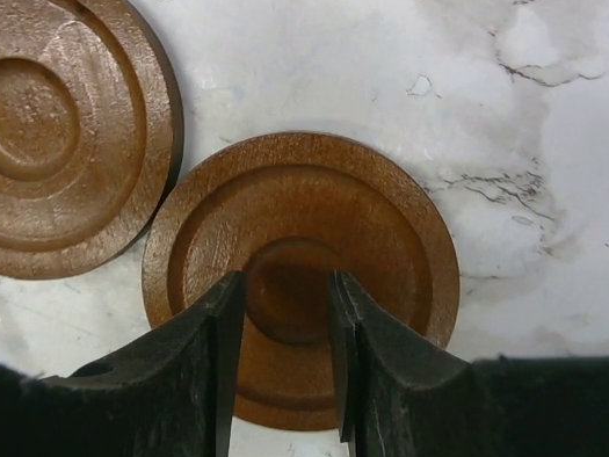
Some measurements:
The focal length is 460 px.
Q: What's the z-distance of pixel [313, 45] from the camera in inches? Number only.
A: 5.9
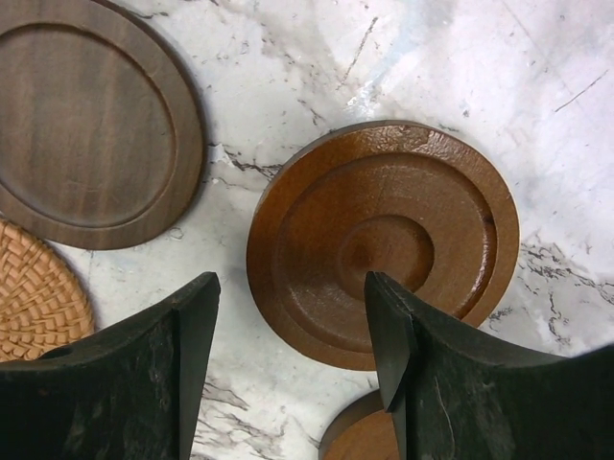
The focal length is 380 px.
Q: What's the z-distance of pixel [475, 434] from the camera in inches? Number only.
A: 2.4
